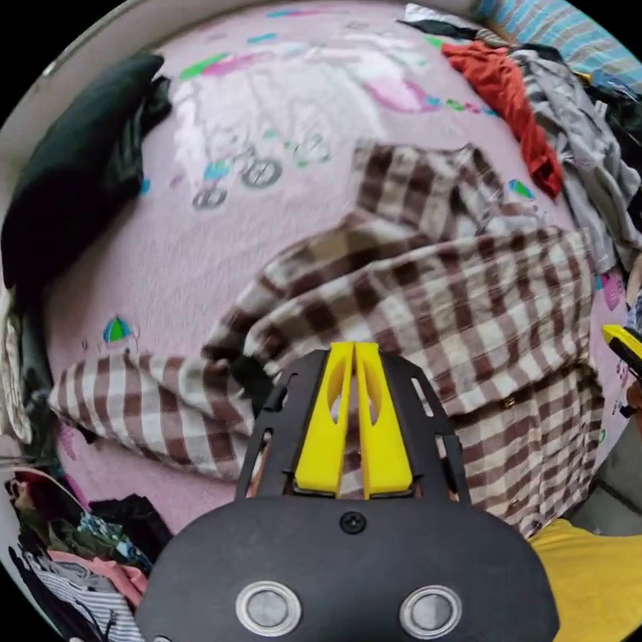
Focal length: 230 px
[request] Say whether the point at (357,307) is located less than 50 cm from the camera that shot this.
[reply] yes
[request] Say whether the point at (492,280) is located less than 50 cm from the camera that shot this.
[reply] yes
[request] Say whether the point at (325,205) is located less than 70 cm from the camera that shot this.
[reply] yes
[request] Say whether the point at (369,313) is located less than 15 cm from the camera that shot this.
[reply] no
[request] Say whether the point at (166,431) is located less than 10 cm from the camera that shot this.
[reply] no
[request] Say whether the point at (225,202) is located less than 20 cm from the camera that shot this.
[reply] no
